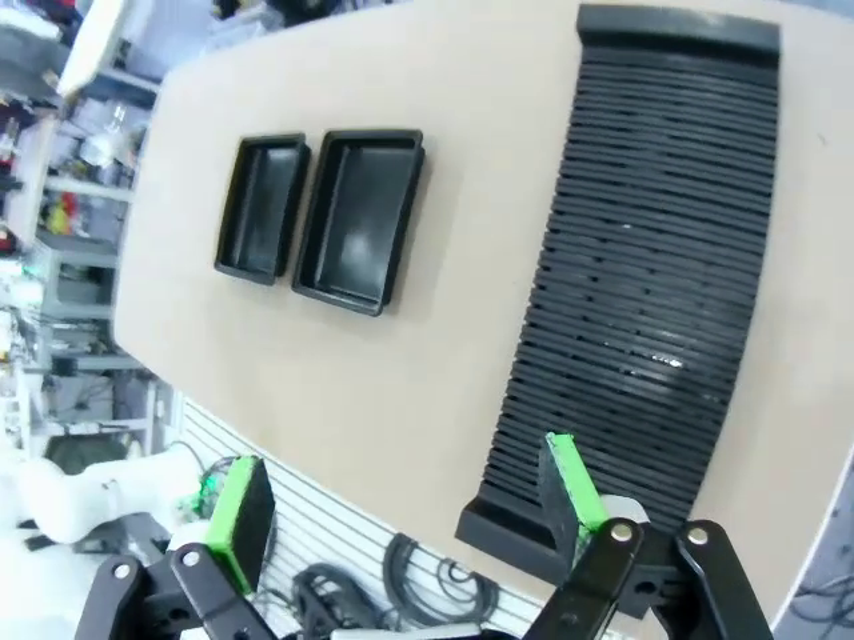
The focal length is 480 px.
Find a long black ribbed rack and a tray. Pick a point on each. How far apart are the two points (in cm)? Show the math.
Long black ribbed rack: at (635, 327), depth ≈ 34.7 cm
Tray: at (368, 170), depth ≈ 51.2 cm
Offset in the image plane ≈ 28.5 cm
Depth offset = 51.2 - 34.7 = 16.5 cm
Distance = sqrt(offset in the image plane^2 + depth offset^2) = sqrt(28.5^2 + 16.5^2) = 32.9 cm
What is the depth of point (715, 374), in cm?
31.3
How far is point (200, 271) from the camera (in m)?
0.693
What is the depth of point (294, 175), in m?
0.542
